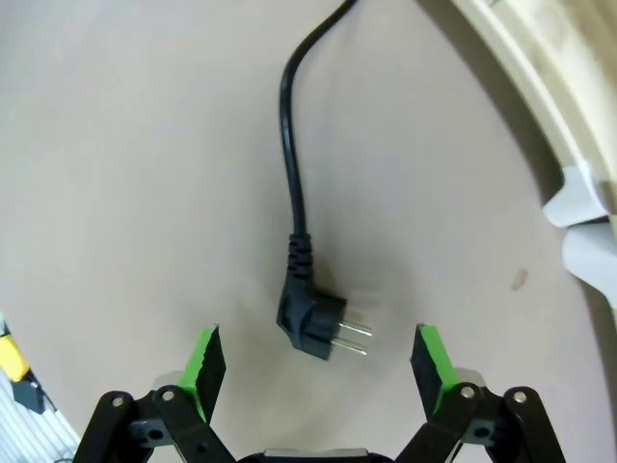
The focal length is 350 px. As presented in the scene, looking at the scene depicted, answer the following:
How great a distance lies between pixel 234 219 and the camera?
0.667 ft

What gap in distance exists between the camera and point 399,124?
20.0 cm

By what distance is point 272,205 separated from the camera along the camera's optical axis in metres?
0.203

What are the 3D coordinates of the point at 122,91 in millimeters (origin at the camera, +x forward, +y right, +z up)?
(197, -125, 100)

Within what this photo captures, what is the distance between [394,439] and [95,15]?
1.269 feet

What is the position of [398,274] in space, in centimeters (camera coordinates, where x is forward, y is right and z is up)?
(20.6, 5.4, -2.1)

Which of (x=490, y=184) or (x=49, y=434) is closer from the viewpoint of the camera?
(x=490, y=184)

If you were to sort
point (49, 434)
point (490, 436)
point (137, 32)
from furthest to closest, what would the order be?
point (49, 434)
point (137, 32)
point (490, 436)

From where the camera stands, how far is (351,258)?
20.5 cm

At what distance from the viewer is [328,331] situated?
177mm

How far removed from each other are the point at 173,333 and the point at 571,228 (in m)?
0.284

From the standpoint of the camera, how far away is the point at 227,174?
201 mm

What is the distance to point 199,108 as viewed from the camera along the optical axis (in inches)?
7.82

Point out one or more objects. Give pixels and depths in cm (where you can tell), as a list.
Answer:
- chunky black plug (313, 322): 17.9 cm
- cable (289, 146)

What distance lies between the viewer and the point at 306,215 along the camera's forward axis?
0.203 m

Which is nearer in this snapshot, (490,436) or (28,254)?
(490,436)

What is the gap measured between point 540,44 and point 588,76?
35 mm

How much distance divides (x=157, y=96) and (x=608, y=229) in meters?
0.300
